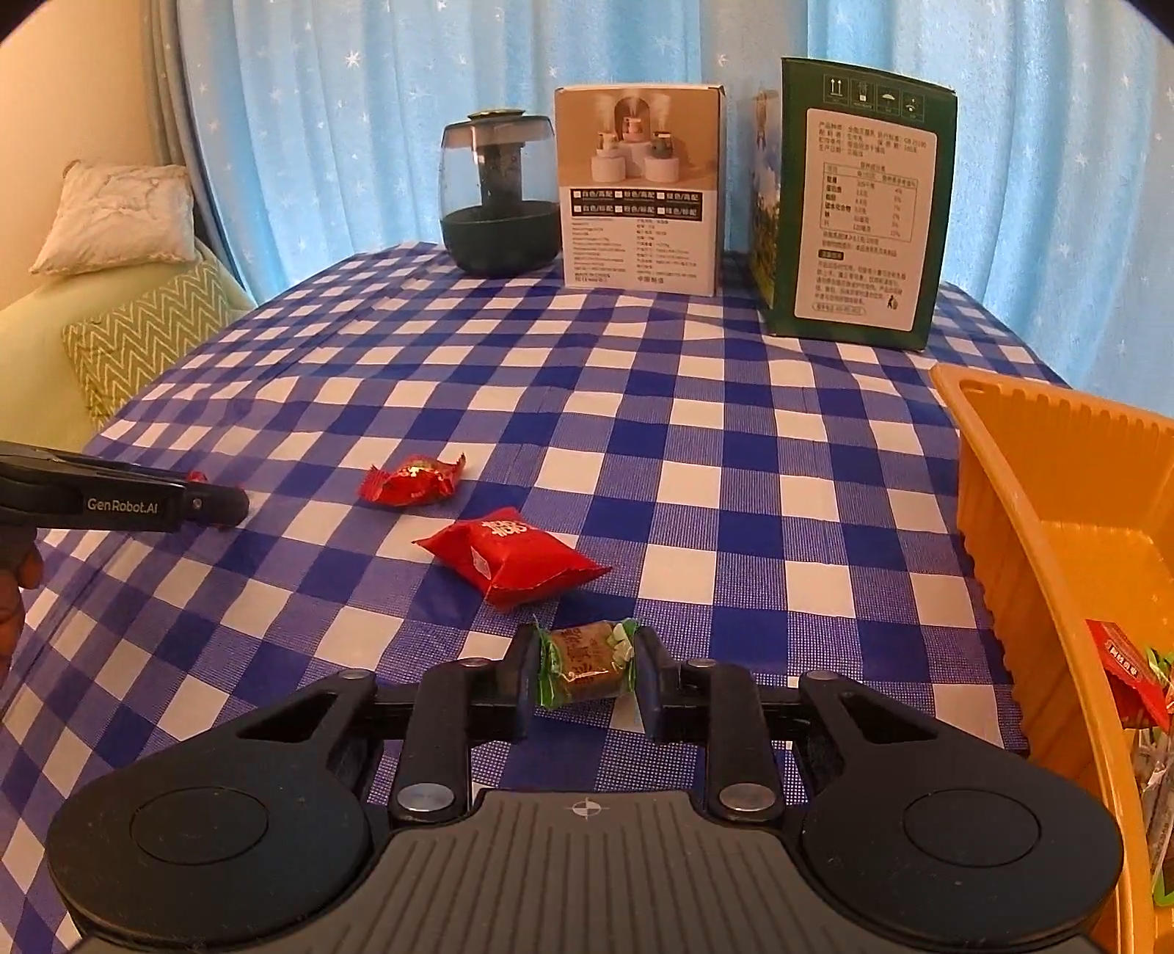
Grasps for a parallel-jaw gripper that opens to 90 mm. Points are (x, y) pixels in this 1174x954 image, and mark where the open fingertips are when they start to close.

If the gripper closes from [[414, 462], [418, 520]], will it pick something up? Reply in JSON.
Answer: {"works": true}

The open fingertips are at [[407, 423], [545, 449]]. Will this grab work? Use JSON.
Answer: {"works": false, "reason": "misses"}

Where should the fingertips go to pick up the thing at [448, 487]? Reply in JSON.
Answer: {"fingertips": [[399, 457], [404, 534]]}

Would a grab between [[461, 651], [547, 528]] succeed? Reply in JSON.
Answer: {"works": true}

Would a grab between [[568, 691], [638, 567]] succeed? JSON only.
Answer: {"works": false, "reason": "slips"}

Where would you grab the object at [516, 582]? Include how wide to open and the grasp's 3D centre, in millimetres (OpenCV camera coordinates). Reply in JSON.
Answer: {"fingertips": [[469, 654], [555, 531]], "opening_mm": 63, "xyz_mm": [-25, 29, 197]}

